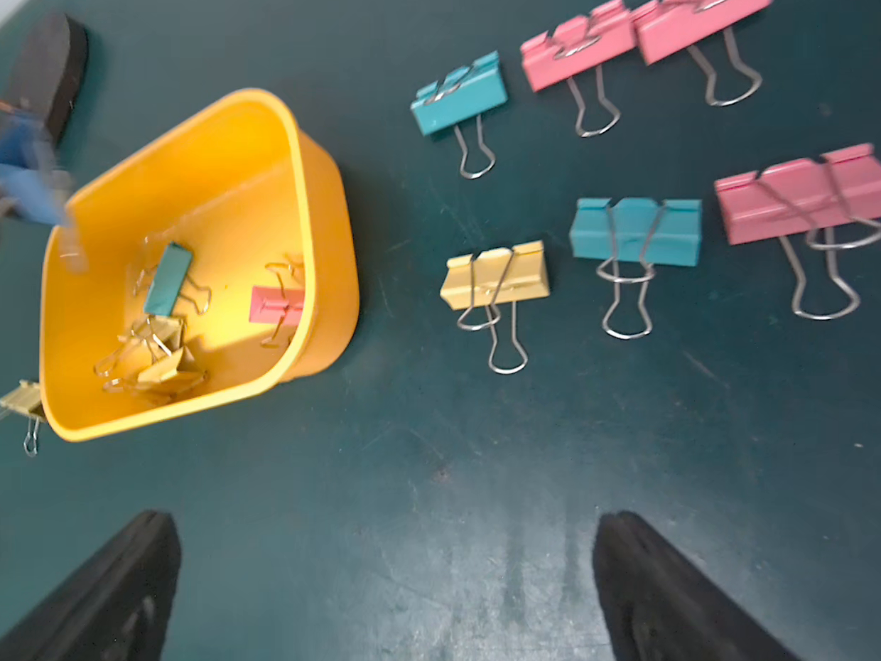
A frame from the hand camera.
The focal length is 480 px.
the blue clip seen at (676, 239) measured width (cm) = 2.9
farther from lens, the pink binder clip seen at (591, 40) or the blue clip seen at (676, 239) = pink binder clip
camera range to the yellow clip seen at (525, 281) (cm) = 22.9
